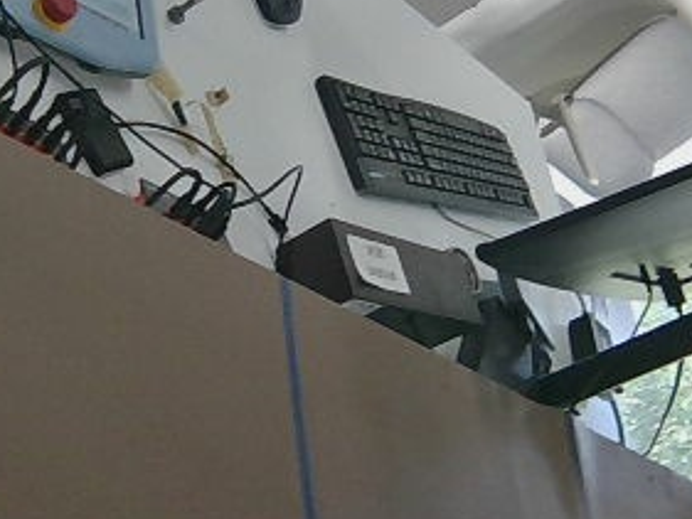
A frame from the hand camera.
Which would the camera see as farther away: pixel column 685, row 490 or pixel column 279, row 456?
Pixel column 685, row 490
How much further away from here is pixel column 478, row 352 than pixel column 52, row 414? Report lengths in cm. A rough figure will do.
Approximately 59 centimetres
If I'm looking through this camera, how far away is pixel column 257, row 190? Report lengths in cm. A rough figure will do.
Approximately 109 centimetres
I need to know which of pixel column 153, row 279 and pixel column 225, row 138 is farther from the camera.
Pixel column 225, row 138
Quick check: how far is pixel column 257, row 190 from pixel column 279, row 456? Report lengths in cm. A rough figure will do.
Approximately 38 centimetres
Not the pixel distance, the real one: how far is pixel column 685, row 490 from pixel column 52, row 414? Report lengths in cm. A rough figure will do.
Approximately 89 centimetres
